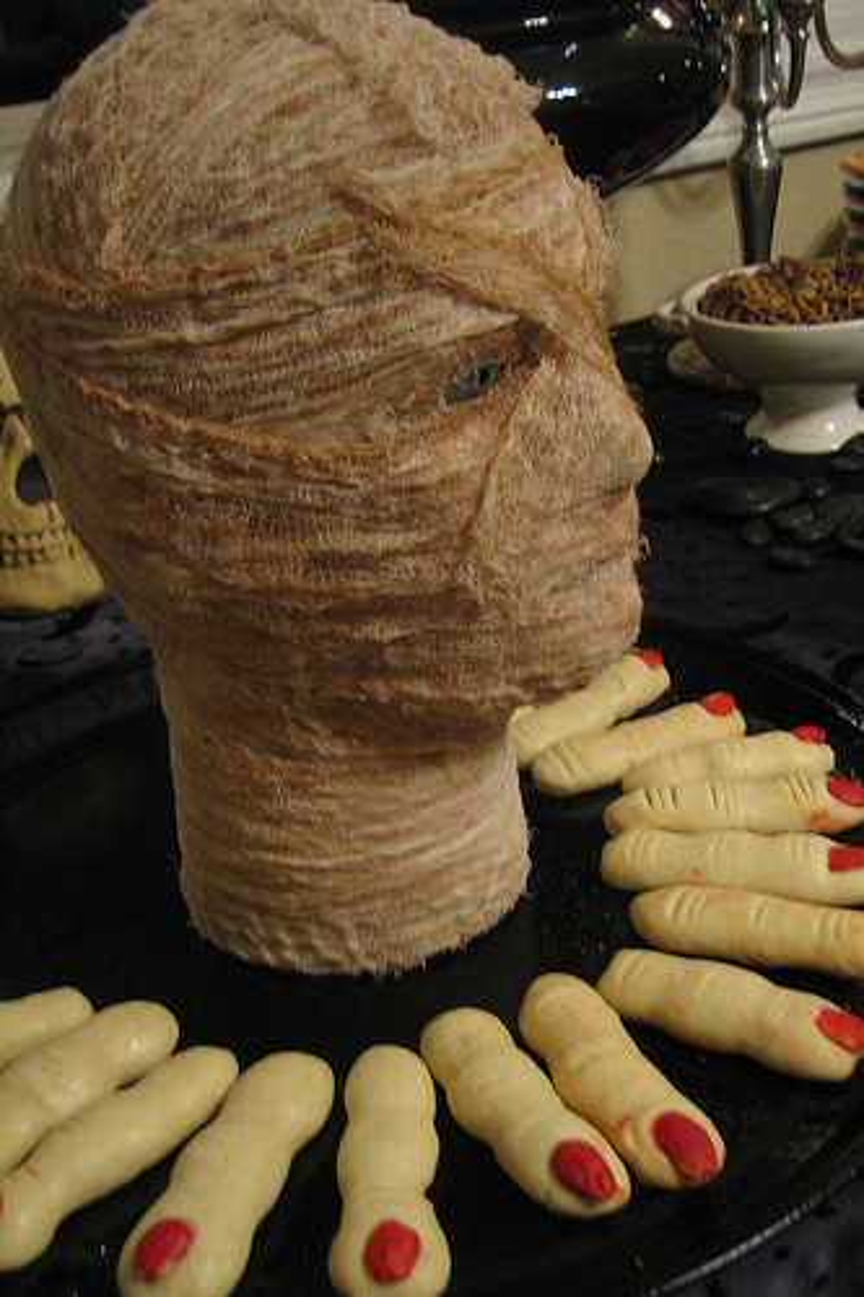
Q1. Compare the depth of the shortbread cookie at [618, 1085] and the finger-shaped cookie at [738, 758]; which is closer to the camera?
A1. The nearer one is the shortbread cookie.

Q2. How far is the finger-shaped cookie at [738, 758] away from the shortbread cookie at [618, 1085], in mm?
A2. The distance is about 184 millimeters.

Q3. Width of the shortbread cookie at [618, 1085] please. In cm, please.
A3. Maybe 2.8 centimeters.

